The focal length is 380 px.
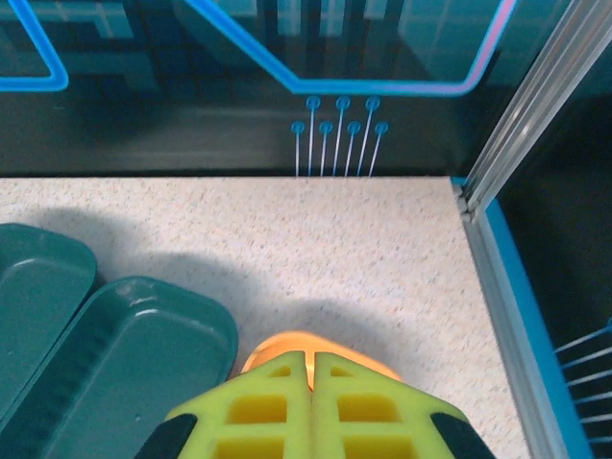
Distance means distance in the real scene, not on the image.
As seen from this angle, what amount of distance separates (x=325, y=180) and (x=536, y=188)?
27.7cm

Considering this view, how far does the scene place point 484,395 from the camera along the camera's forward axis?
40.0cm

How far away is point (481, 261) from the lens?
0.505m

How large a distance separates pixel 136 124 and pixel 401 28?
1.099 ft

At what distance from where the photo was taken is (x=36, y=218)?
0.506 metres

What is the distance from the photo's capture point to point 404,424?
6.0cm

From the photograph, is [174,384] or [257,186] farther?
[257,186]

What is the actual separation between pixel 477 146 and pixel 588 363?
0.973ft

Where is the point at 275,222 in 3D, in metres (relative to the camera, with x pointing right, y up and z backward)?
(-0.042, 0.010, -0.514)

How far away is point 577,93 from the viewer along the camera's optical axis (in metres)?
0.395

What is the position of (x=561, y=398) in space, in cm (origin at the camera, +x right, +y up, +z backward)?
(28.3, -18.7, -40.9)

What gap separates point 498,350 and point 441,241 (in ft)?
0.492

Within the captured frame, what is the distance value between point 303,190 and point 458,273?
0.238 m

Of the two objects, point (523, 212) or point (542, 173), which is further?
point (523, 212)

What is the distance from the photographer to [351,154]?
0.533 metres

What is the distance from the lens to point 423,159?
0.546 metres

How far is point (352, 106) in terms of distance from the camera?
1.527ft

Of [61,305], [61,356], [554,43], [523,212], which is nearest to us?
[61,356]

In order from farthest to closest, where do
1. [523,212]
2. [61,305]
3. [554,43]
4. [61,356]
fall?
[523,212] → [61,305] → [554,43] → [61,356]

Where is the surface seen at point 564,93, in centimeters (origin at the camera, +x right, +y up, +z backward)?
(28.2, 14.8, -40.7)

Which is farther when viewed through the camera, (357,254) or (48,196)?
(48,196)

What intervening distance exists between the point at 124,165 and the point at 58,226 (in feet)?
0.390

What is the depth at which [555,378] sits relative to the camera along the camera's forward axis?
420 millimetres
